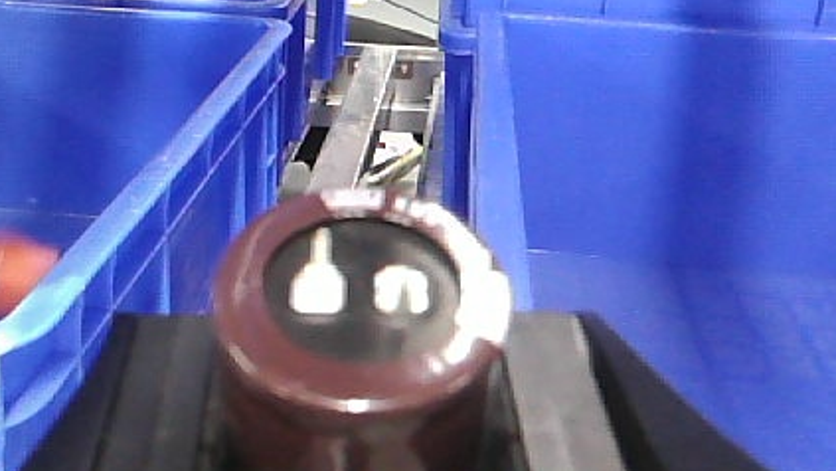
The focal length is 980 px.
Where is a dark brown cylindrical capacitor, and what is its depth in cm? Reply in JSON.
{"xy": [360, 303], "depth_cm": 9.8}
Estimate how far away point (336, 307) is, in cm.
9.8
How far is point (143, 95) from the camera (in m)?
0.670
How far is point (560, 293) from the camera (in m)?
0.622
